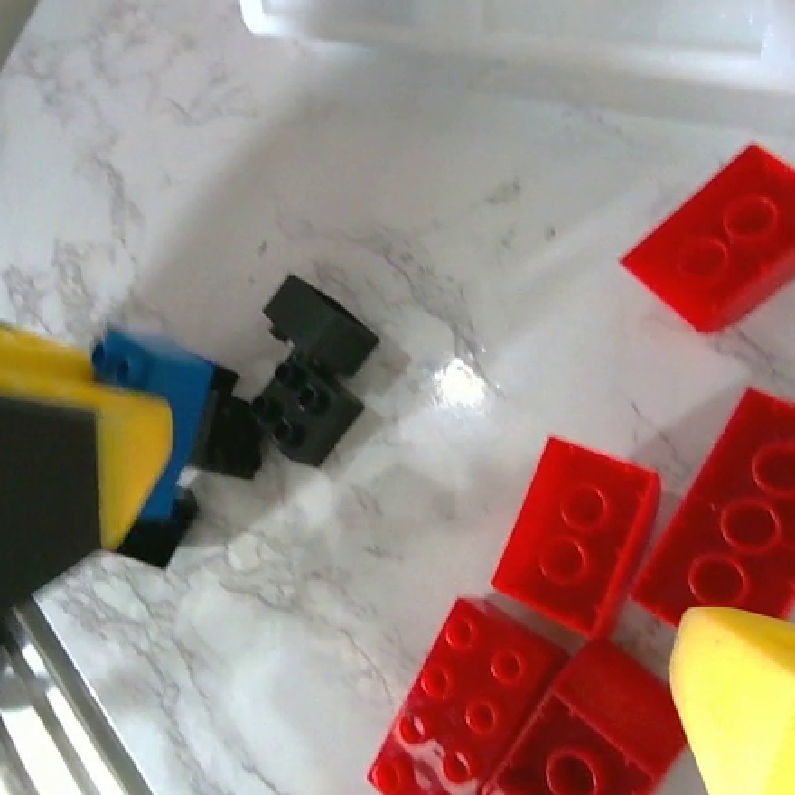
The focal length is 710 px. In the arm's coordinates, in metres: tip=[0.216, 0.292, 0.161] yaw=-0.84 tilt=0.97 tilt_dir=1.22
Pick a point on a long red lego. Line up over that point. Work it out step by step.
Long red lego: pixel (486, 673)
Going straight down, the gripper lands at: (593, 647)
Offset right in the image ~ -0.030 m
Offset up in the image ~ -0.007 m
Image right, in the arm's axes = (cos(yaw), sin(yaw)) = (cos(-0.84), sin(-0.84)) = (0.667, -0.745)
Image up, in the arm's axes = (-sin(yaw), cos(yaw)) = (0.745, 0.667)
Move = offset right * image right + offset up * image up = -0.030 * (0.667, -0.745) + (-0.007) * (0.745, 0.667) = (-0.025, 0.018) m
Goal = tip + move = (0.216, 0.292) + (-0.025, 0.018) = (0.191, 0.310) m
Distance to move = sqrt((-0.025)**2 + 0.018**2) = 0.031 m
Lined up to begin with (within 0.02 m)? 0.031 >= 0.02, so no
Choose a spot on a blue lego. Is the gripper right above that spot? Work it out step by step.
Blue lego: pixel (152, 365)
Going straight down, the gripper lands at: (593, 647)
Offset right in the image ~ -0.088 m
Offset up in the image ~ 0.074 m
Image right, in the arm's axes = (cos(yaw), sin(yaw)) = (cos(-0.84), sin(-0.84)) = (0.667, -0.745)
Image up, in the arm's axes = (-sin(yaw), cos(yaw)) = (0.745, 0.667)
Move = offset right * image right + offset up * image up = -0.088 * (0.667, -0.745) + 0.074 * (0.745, 0.667) = (-0.004, 0.115) m
Goal = tip + move = (0.216, 0.292) + (-0.004, 0.115) = (0.212, 0.407) m
Distance to move = sqrt((-0.004)**2 + 0.115**2) = 0.115 m
Lined up (within 0.02 m)? 0.115 >= 0.02, so no
